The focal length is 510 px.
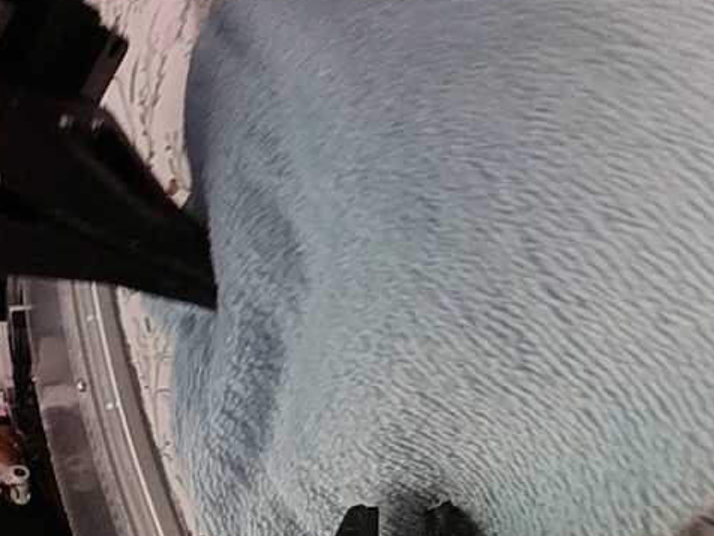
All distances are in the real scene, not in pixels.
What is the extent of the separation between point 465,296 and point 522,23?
0.156 ft

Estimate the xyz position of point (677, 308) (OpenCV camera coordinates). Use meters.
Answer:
(0.043, 0.006, 0.060)

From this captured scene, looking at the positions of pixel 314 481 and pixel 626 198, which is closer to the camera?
pixel 626 198

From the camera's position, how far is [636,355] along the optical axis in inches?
2.52

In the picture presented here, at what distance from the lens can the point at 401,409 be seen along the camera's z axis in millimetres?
96

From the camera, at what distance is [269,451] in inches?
4.95

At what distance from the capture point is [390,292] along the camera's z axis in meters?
0.098

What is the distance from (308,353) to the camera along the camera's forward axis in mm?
114

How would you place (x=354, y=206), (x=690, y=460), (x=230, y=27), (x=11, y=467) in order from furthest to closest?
(x=11, y=467)
(x=230, y=27)
(x=354, y=206)
(x=690, y=460)

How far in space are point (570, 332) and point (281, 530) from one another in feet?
0.314

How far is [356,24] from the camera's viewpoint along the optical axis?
10.0 centimetres

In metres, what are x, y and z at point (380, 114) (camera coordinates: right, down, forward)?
(0.004, -0.030, 0.098)

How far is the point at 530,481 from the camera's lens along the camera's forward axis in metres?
0.076

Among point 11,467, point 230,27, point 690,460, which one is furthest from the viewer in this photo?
point 11,467

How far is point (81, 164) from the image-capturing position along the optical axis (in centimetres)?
10.9

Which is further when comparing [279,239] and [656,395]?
[279,239]

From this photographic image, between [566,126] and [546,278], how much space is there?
0.077 ft

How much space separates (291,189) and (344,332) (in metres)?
0.035

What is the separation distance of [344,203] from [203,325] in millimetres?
65

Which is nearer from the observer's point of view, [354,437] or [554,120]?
[554,120]

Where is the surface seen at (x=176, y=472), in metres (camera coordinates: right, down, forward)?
(-0.085, 0.094, 0.215)

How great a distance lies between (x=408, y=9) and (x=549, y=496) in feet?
0.303

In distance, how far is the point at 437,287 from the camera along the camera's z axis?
9.0 cm
